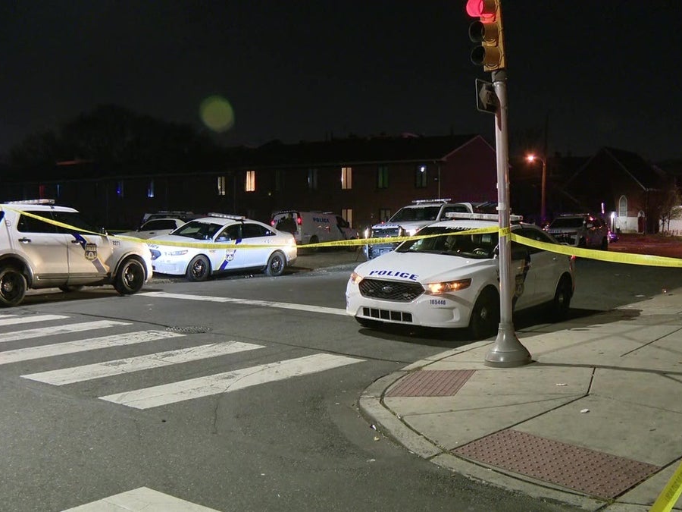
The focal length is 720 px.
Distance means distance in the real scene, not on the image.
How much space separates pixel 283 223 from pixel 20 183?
47.6 meters

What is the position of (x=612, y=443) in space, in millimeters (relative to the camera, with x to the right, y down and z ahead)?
(2013, 1390, 5459)

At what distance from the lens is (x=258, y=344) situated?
9.42 m

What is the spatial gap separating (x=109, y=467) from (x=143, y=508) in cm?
79

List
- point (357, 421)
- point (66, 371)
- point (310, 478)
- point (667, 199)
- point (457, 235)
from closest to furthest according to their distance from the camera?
point (310, 478) → point (357, 421) → point (66, 371) → point (457, 235) → point (667, 199)

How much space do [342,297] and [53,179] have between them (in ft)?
197

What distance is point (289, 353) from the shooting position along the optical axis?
8.96m

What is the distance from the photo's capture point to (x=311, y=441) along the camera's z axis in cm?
570

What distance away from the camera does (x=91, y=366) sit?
7.98 metres

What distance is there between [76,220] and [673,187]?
6477 centimetres

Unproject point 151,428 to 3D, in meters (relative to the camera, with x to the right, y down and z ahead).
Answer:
(-1.57, 1.43, 5.87)

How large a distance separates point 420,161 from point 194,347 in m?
40.7

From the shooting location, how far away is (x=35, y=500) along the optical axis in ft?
14.3

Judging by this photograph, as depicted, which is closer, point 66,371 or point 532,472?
point 532,472

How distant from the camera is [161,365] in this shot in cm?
810

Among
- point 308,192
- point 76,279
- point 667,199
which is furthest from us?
point 667,199

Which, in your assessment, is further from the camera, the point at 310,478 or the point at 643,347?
the point at 643,347

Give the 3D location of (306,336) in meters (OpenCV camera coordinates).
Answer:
(-0.49, 1.13, 10.12)

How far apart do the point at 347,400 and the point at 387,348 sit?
257cm

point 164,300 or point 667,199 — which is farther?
point 667,199

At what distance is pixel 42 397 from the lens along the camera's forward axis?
6.70 m

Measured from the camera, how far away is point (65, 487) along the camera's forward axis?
15.0 ft

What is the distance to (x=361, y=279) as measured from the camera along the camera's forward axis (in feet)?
33.1
